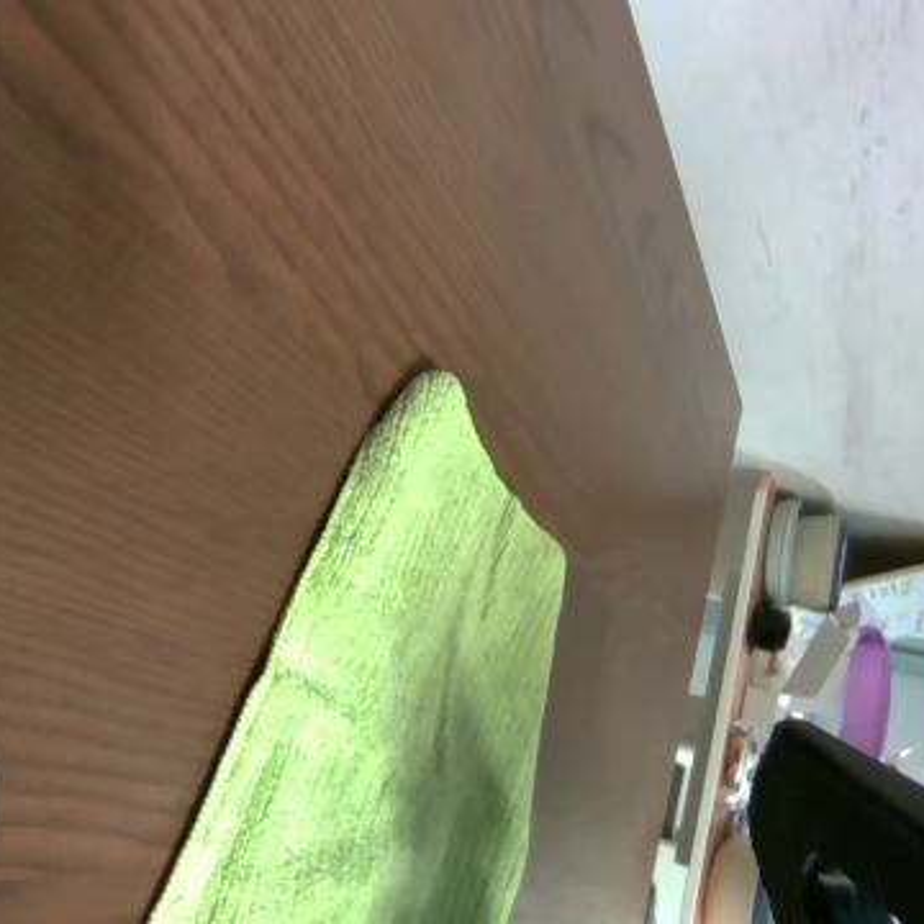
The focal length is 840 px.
Q1. Is the cloth at (363, 822) beyond where the jaws end up after a 38 cm advance along their pointing direction?
A1. No

Q2. Operator question: how far should I jog the arm left/right and up/down to center on the cloth at (363, 822)?
A2. Right 0 cm, down 24 cm

